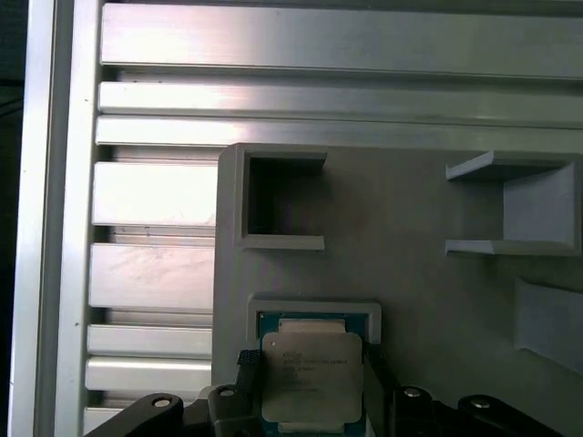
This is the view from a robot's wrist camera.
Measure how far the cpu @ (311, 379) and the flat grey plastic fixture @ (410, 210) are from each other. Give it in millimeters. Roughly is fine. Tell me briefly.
The distance separating the cpu @ (311, 379) and the flat grey plastic fixture @ (410, 210) is roughly 87 mm.
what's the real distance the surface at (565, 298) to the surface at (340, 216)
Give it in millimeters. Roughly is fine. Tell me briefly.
The surface at (565, 298) and the surface at (340, 216) sit about 95 mm from each other.
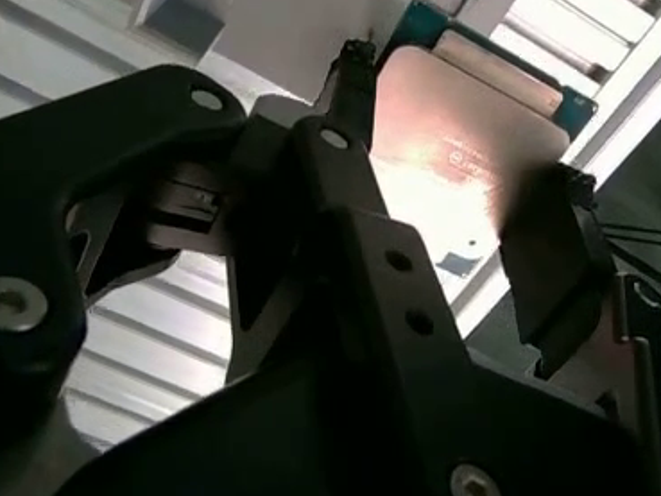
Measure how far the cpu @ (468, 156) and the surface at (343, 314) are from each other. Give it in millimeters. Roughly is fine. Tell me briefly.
The distance separating the cpu @ (468, 156) and the surface at (343, 314) is roughly 72 mm.
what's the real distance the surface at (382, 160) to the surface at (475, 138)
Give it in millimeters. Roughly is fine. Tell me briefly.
The surface at (382, 160) and the surface at (475, 138) sit about 19 mm from each other.
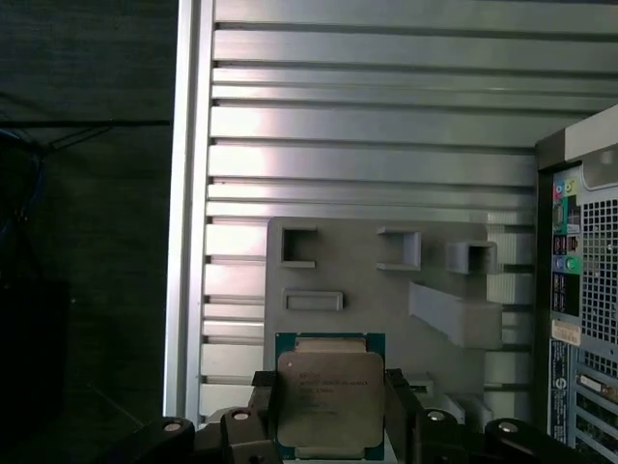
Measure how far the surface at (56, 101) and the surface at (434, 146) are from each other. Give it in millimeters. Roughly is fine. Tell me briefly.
The distance separating the surface at (56, 101) and the surface at (434, 146) is roughly 1349 mm.
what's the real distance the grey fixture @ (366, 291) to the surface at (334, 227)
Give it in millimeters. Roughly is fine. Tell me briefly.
The grey fixture @ (366, 291) and the surface at (334, 227) sit about 70 mm from each other.
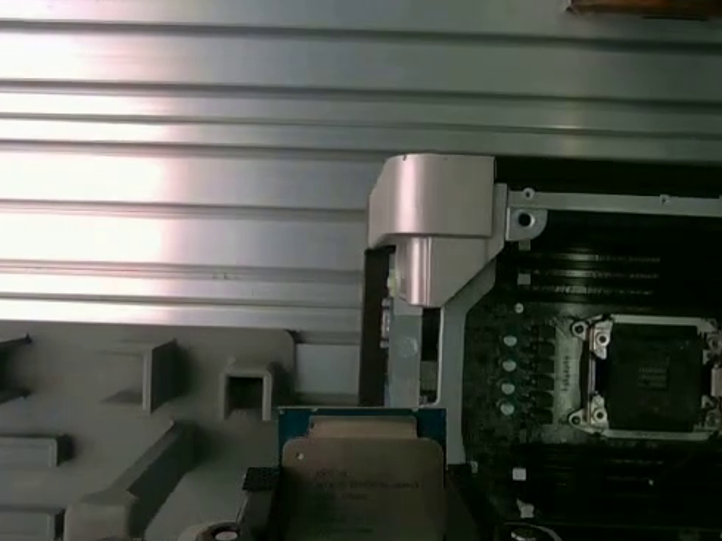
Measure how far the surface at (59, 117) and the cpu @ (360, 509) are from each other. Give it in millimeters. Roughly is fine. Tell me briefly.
The distance separating the surface at (59, 117) and the cpu @ (360, 509) is roughly 339 mm.
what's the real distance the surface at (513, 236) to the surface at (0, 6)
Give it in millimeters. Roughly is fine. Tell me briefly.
The surface at (513, 236) and the surface at (0, 6) sit about 372 mm from each other.
